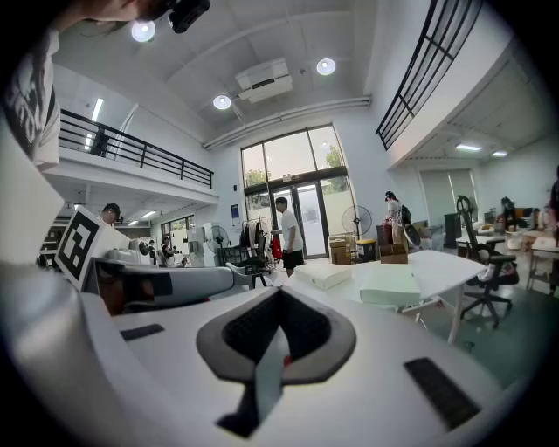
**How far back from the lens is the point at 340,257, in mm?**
about 2893mm

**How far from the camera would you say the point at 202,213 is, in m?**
about 4.686m

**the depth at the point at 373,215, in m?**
about 3.148m

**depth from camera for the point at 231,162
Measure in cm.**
about 446.3cm

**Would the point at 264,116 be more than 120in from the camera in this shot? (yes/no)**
yes

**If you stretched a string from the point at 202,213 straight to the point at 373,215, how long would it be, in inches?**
about 227.4in

